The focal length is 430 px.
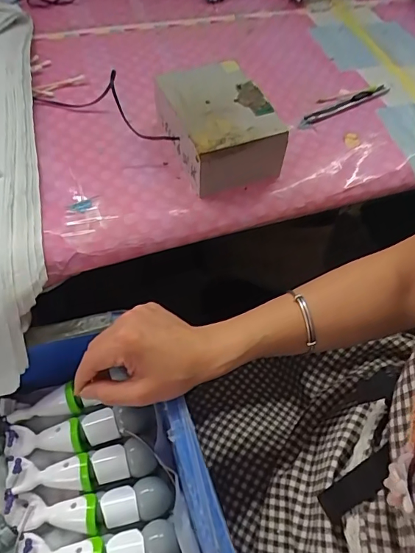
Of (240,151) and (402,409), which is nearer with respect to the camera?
(402,409)

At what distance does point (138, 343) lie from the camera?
13.45 inches

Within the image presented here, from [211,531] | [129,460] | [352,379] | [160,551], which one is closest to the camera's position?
[211,531]

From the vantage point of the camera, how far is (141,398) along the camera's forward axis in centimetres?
35.4

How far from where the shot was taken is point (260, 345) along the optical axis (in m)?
0.378

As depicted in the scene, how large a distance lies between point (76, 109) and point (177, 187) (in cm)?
15.2

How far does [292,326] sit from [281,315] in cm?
1.5

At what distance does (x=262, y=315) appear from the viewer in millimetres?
402

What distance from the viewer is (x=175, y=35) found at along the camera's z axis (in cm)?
60.8

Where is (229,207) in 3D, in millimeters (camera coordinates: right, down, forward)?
(22, -67, 419)

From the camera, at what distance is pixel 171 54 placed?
0.562 m

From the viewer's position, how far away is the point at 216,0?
2.119 feet

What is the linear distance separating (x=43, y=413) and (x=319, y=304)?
286 mm

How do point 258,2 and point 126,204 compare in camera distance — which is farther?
point 258,2

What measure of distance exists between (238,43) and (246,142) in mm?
261

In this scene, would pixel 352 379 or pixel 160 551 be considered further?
pixel 352 379

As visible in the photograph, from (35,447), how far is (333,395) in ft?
1.044

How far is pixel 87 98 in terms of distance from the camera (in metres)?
0.487

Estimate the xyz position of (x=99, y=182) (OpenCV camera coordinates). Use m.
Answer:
(-0.106, -0.093, 0.426)

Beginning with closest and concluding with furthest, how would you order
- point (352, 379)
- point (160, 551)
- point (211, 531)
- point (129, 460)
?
point (211, 531) < point (160, 551) < point (129, 460) < point (352, 379)

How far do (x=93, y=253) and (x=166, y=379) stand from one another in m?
0.131

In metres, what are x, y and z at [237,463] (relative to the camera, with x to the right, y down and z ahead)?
(0.033, 0.209, 0.482)

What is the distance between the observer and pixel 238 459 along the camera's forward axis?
48.6 centimetres
